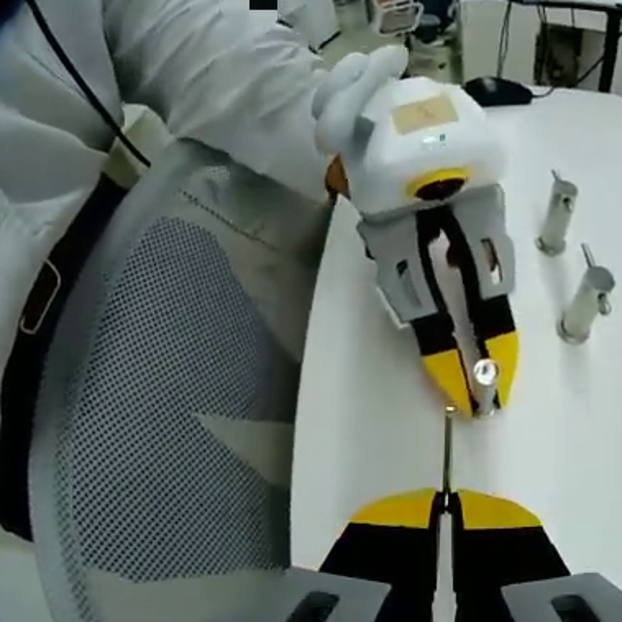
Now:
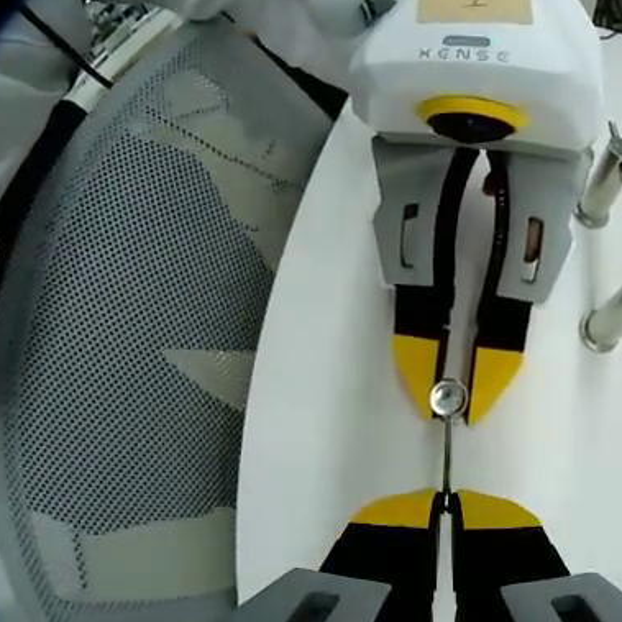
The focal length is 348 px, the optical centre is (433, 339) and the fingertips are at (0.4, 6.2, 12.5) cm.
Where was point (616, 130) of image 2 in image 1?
[558, 175]
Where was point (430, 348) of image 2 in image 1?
[452, 356]
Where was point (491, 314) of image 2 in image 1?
[481, 312]
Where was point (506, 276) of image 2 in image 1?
[482, 285]
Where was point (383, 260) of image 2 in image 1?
[394, 307]
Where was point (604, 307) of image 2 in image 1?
[571, 306]
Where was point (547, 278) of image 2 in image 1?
[509, 275]
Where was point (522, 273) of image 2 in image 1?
[492, 279]
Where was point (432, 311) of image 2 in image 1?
[443, 329]
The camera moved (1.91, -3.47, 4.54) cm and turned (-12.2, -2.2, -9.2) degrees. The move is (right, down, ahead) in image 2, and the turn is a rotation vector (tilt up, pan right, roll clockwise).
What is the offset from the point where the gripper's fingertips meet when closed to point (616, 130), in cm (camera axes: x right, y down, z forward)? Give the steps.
Same point in image 1: (558, 175)
Lens distortion: too large to triangulate
Depth by eye ≈ 15.5 cm
Right of the camera ≈ 10.7 cm
Down from the camera ≈ -12.2 cm
From the fingertips = (right, down, depth) - fingertips = (10.7, -12.2, 15.5) - (0.4, 6.2, 12.5) = (10.3, -18.4, 3.0) cm
Would closing now pinch that exact spot? no
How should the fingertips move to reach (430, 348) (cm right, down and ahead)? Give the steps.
Same point in image 1: (452, 356)
Lens distortion: small
Corrected for the turn = (452, 356) rotated by (12.2, 2.2, 9.2) degrees = (469, 286)
Disparity in y = 286 - 348 = -62 px
Pixels from centre = 286 - 339 = -53 px
Depth = (focal length * move down - pixels from centre * move ahead) / disparity = (348 * (-3.47) - (-53) * 4.54) / (-62) = (-1207.56 - (-240.62)) / (-62) = -966.94 / (-62) = 15.6 cm
Right of the camera = (x - centre x) * depth / focal length = (430 - 433) * 15.6 / 348 = -0.1 cm
Down from the camera = (y - centre y) * depth / focal length = (348 - 339) * 15.6 / 348 = 0.4 cm
From the fingertips = (right, down, depth) - fingertips = (-0.1, 0.4, 15.6) - (0.4, 6.2, 12.5) = (-0.5, -5.8, 3.1) cm
Would closing now pinch that exact spot? no
